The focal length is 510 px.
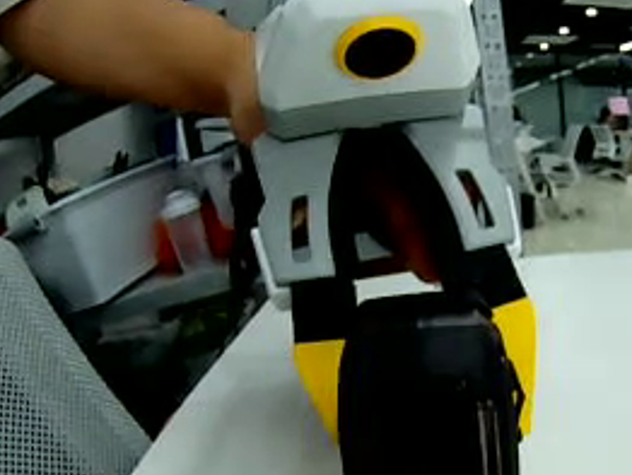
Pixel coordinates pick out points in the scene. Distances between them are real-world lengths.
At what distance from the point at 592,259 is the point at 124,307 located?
1089mm

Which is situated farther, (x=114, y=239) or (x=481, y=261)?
(x=114, y=239)

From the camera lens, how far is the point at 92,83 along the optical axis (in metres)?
0.300

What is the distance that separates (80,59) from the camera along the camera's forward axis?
0.947 feet

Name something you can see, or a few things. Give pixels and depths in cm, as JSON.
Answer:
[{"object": "black pouch", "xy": [430, 452], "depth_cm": 11.2}]

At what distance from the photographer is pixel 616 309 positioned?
1.047ft

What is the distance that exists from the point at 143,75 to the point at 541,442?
0.294m

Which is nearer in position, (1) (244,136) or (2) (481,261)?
(2) (481,261)

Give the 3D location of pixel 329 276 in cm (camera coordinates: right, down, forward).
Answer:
(0.5, 1.4, 18.1)

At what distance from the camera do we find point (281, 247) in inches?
7.47

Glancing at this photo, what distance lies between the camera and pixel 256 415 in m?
0.291

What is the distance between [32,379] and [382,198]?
0.218 m

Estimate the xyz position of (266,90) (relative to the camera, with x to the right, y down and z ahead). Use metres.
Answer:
(-0.020, -0.054, 0.182)

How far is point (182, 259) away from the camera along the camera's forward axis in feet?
3.917

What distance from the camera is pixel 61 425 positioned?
26.1 cm

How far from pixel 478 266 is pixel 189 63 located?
20.2 centimetres

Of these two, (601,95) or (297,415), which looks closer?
(297,415)

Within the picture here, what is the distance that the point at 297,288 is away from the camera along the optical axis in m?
0.183
